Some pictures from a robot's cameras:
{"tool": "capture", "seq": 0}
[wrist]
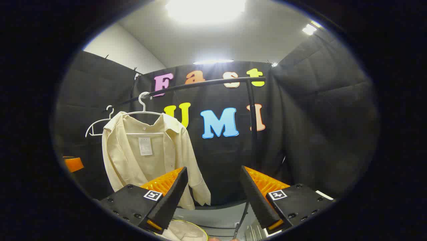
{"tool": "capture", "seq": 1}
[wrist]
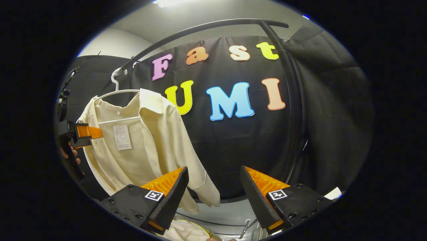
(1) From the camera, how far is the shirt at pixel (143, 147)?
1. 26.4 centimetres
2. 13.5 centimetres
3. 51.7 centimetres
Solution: 1.
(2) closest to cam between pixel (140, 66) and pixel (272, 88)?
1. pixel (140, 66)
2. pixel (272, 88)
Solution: 2.
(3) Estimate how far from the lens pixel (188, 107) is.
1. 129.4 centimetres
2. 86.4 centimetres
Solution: 2.
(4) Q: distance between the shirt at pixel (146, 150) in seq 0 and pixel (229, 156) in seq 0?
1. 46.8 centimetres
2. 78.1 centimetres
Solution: 2.
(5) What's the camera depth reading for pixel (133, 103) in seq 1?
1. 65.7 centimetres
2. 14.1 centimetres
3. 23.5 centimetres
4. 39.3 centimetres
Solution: 3.
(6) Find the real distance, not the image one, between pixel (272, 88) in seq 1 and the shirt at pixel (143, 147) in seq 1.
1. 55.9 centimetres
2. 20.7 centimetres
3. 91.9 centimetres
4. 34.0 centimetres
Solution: 3.
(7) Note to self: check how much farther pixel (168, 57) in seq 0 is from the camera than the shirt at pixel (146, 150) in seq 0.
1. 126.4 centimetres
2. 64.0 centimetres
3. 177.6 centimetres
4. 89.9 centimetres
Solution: 3.
